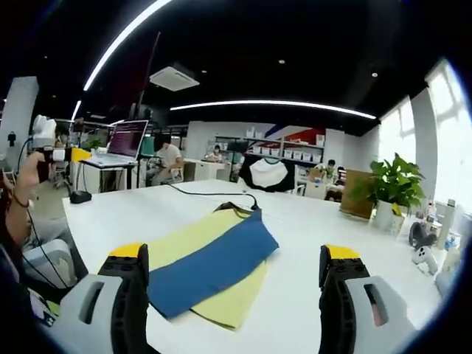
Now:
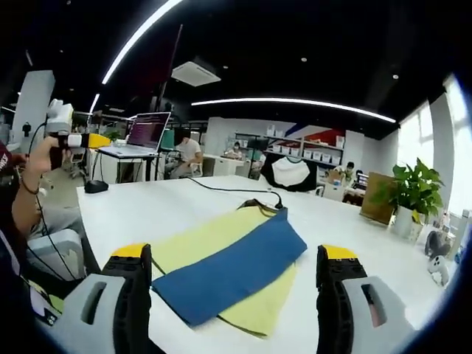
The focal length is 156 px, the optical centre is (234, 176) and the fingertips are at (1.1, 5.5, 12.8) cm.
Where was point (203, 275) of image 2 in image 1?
[179, 274]
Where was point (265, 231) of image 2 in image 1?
[239, 232]
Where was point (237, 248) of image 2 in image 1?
[211, 249]
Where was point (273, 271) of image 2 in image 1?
[244, 269]
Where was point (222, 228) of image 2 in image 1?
[197, 231]
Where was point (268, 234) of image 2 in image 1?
[241, 235]
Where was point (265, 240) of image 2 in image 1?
[239, 240]
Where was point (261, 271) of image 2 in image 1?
[232, 269]
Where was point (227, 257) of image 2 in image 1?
[202, 257]
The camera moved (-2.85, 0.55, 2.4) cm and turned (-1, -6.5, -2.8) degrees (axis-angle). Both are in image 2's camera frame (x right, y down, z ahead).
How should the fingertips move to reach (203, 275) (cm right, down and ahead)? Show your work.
In image 1: (179, 274)
Lens distortion: too large to triangulate
Depth by eye ~ 19.2 cm
Right of the camera ~ -4.5 cm
Down from the camera ~ 14.6 cm
From the fingertips = (right, down, depth) - fingertips = (-4.5, 14.6, 19.2) - (1.1, 5.5, 12.8) = (-5.6, 9.1, 6.4) cm
Would the fingertips close on that exact spot? no
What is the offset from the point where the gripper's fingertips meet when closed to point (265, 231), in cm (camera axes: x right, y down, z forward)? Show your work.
In image 1: (239, 232)
Lens distortion: too large to triangulate
Depth by eye ~ 35.2 cm
Right of the camera ~ 7.6 cm
Down from the camera ~ 13.3 cm
From the fingertips = (right, down, depth) - fingertips = (7.6, 13.3, 35.2) - (1.1, 5.5, 12.8) = (6.5, 7.8, 22.4) cm
Would the fingertips close on that exact spot? no
